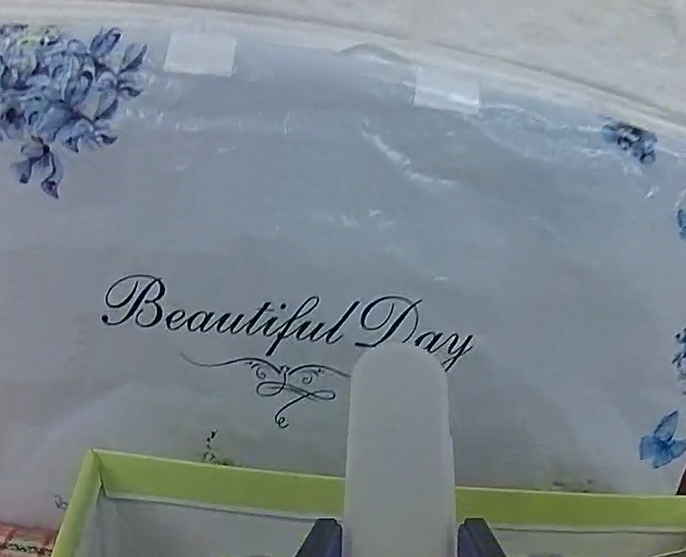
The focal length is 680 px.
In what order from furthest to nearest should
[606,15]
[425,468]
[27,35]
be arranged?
[606,15], [27,35], [425,468]

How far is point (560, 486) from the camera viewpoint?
34.4cm

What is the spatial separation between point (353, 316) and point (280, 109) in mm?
98

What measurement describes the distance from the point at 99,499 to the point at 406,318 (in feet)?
0.52

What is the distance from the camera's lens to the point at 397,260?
0.30 metres

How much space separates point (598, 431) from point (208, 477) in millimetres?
211

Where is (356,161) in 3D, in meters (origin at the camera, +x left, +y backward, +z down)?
(-0.005, -0.290, -0.051)

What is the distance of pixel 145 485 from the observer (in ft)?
0.81

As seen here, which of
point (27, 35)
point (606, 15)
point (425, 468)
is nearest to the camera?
point (425, 468)

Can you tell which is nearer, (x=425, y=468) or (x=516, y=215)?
(x=425, y=468)

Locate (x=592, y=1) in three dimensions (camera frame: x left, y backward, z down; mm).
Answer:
(-118, -297, -140)

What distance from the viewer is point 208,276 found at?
0.30 meters

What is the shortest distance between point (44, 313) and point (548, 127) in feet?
0.81

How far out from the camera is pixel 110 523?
24.5 centimetres

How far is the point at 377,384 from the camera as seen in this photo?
0.18m

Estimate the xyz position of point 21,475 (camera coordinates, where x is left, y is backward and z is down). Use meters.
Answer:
(0.175, -0.321, 0.099)

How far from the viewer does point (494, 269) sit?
0.31 metres

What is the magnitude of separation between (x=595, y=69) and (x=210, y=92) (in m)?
0.18

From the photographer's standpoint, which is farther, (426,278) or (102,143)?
(426,278)

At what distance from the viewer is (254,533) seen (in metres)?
0.26

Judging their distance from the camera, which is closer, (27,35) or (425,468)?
(425,468)

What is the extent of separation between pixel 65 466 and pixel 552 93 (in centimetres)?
30.7

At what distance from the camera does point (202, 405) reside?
31.7 cm
